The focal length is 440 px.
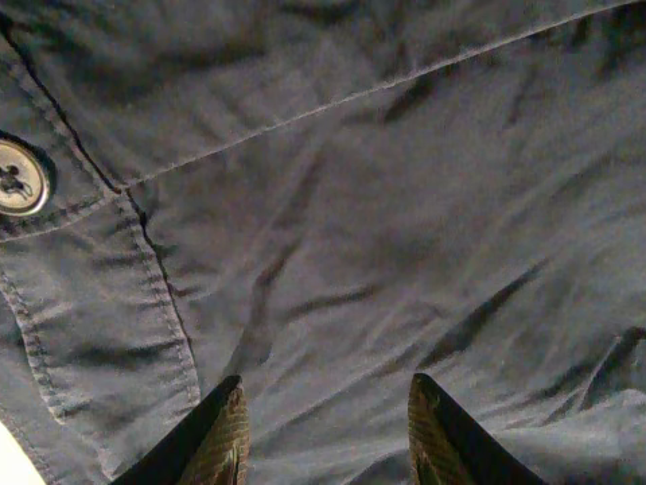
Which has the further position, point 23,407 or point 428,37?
point 23,407

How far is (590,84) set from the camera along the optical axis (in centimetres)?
13.6

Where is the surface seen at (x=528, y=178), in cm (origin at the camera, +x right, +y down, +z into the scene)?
(6.8, -2.1, 14.4)

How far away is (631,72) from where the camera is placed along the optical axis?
0.137m

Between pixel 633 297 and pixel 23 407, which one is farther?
pixel 633 297

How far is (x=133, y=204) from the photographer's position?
12.4cm

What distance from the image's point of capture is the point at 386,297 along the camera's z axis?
5.85 inches

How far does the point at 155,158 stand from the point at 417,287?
9.2cm

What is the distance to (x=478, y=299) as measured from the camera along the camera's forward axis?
157 mm

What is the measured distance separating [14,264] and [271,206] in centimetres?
7.4

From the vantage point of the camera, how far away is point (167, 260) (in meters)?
0.131

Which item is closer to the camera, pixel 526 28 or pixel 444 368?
pixel 526 28

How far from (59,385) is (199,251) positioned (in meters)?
0.063

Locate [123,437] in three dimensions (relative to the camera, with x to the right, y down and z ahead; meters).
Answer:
(-0.070, 0.068, 0.153)

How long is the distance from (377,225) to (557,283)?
0.257 ft

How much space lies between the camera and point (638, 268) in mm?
166

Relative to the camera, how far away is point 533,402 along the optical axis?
17.6 centimetres

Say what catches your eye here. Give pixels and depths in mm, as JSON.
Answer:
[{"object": "pale button", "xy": [7, 175], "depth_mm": 114}]
